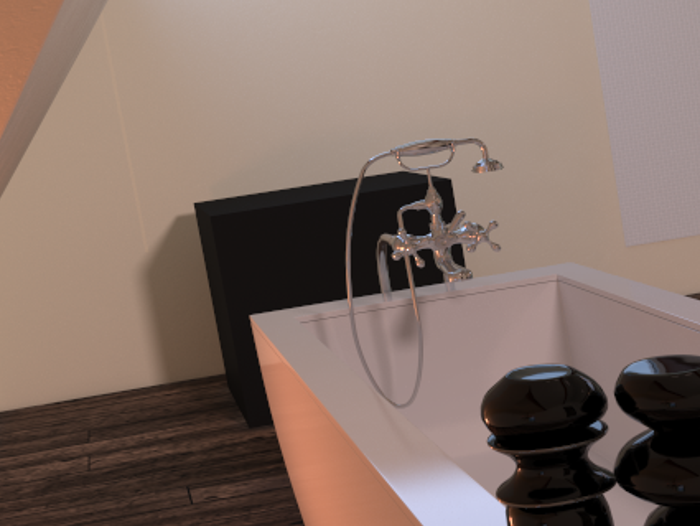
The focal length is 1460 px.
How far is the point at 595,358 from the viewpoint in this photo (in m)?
3.22

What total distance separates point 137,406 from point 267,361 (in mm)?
2723

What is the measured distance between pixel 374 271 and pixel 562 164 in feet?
5.15

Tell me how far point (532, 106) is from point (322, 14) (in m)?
1.01

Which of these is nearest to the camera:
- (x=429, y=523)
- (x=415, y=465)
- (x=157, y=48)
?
(x=429, y=523)

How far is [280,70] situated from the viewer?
20.2ft

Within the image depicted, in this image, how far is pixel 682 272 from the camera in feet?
21.6

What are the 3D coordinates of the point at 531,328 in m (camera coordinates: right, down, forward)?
(0.42, 0.15, 3.39)

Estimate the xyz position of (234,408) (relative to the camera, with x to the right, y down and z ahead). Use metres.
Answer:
(-0.44, 0.55, 5.55)

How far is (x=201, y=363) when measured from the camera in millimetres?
6238

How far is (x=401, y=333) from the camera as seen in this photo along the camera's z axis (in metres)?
3.35

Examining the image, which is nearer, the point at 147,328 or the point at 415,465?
the point at 415,465

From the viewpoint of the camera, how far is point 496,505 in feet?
5.63

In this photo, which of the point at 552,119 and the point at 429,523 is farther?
the point at 552,119

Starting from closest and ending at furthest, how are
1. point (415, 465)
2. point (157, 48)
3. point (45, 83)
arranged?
1. point (415, 465)
2. point (45, 83)
3. point (157, 48)

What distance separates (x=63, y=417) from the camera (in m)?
5.81

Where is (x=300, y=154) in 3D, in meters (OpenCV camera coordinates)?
(-0.21, -0.46, 6.21)

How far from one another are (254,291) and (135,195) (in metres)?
1.20

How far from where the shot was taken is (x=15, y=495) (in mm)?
4698

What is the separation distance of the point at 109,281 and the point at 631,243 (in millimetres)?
2300

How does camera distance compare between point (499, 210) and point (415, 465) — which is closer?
point (415, 465)

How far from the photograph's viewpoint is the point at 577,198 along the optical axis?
644cm

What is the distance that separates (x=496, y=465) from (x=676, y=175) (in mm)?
3585
